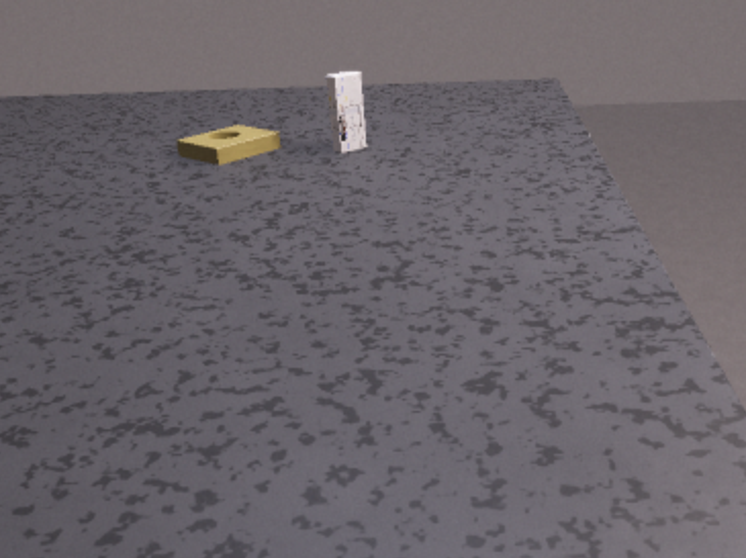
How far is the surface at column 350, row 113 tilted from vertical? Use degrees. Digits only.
0

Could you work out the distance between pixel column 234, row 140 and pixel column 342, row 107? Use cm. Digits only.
9.2

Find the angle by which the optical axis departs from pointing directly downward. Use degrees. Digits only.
68

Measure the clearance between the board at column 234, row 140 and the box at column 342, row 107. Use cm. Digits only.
4.9

